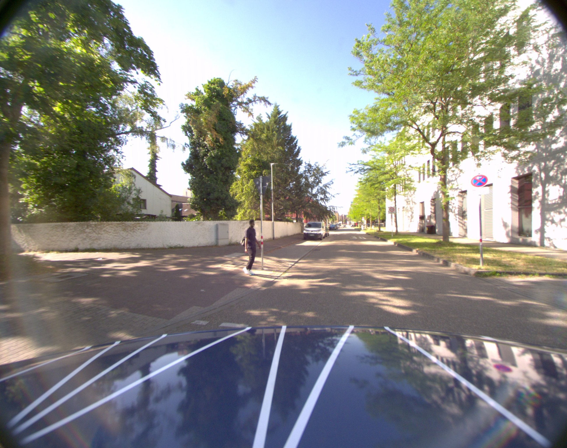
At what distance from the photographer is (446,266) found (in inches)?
293

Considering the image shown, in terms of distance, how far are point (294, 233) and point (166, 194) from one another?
19.3 m

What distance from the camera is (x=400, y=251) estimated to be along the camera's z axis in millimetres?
12489

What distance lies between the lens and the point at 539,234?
10.9 meters

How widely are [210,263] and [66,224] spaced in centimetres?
1175

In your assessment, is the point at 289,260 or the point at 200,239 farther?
the point at 200,239

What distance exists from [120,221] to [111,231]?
69 centimetres

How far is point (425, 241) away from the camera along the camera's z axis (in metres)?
15.6

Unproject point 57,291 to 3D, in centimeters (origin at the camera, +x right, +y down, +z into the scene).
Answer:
(-571, 163, 500)

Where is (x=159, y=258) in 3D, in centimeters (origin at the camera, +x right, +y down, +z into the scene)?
(-567, 149, 905)

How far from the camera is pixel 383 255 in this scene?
10635 mm

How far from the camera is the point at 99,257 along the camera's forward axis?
9445 millimetres

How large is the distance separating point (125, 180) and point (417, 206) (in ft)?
118

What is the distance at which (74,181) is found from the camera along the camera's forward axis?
35.5ft

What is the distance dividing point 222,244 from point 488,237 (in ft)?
64.6

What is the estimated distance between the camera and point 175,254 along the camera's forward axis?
10262mm

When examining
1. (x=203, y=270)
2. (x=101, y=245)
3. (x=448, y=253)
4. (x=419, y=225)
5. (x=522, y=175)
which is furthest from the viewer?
(x=419, y=225)

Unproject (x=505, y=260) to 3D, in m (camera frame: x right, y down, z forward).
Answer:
(8.73, 1.35, 7.87)

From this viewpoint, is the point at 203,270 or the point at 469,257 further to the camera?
the point at 469,257

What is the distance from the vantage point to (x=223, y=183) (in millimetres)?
14059

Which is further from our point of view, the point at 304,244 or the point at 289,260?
the point at 304,244

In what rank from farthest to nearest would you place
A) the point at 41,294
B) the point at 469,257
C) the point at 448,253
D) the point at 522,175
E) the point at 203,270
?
the point at 522,175
the point at 448,253
the point at 469,257
the point at 203,270
the point at 41,294

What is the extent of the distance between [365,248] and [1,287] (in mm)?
15156
